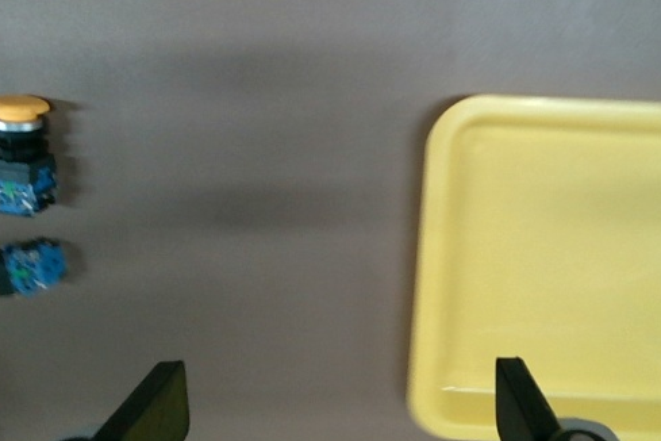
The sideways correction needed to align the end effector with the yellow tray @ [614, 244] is 189 mm to the right.
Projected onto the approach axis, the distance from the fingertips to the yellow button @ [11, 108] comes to 194 mm.
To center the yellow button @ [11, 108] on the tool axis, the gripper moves 230 mm to the left and 84 mm up.
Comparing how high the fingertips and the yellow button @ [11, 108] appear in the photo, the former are lower.
